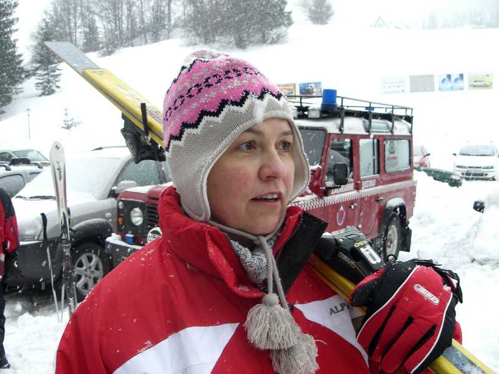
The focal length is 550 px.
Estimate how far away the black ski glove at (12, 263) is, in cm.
405.0
